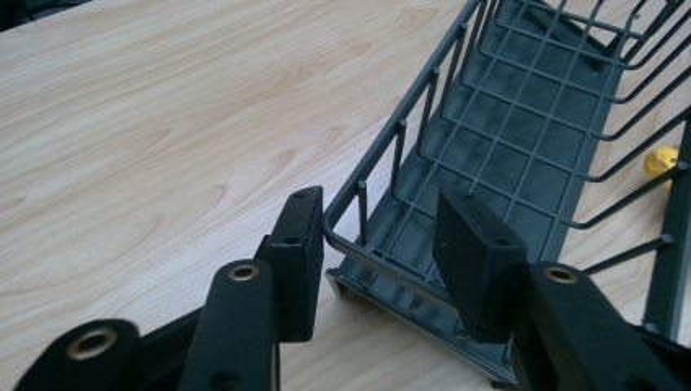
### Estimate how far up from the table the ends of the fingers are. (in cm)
About 9.3 cm

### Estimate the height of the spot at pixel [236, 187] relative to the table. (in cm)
About 0.0 cm

